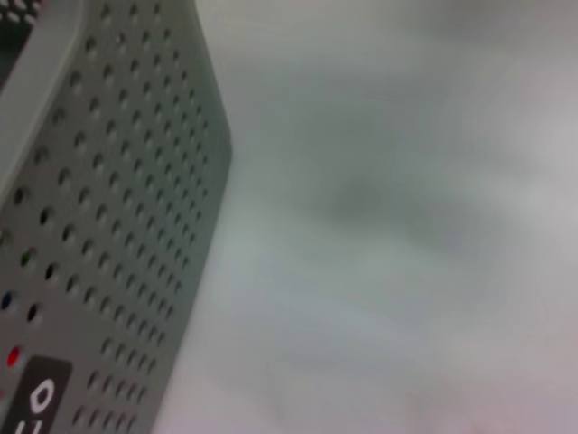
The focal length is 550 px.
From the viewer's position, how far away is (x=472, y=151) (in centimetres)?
26.7

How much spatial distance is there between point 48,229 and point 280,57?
203mm

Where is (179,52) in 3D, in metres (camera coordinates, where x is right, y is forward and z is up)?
(-0.034, 0.181, 0.055)

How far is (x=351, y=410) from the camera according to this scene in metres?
0.226

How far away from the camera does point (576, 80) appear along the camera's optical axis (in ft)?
0.906

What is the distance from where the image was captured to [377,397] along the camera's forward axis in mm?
227

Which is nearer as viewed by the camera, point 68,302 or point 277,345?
point 68,302

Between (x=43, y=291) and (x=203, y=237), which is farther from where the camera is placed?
(x=203, y=237)

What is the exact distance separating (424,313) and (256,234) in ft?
0.276

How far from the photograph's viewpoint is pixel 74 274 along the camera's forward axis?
141 mm

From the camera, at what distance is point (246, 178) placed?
274 mm

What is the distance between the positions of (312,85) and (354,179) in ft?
0.198

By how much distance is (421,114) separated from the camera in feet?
0.911

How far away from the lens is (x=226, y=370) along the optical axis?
238mm

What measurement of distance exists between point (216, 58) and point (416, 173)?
0.128 meters

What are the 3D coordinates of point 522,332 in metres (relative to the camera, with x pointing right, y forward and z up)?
(0.100, 0.231, -0.046)

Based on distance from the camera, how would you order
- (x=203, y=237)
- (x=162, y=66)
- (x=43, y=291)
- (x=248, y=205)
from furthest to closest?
(x=248, y=205) > (x=203, y=237) > (x=162, y=66) > (x=43, y=291)

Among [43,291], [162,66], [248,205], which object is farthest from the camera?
[248,205]

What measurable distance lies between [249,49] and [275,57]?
0.016 metres

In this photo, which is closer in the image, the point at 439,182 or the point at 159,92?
the point at 159,92

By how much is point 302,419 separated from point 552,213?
0.144 metres

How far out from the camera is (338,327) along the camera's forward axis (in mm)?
240

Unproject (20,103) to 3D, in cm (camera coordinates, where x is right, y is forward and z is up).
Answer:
(-5.0, 10.5, 2.2)
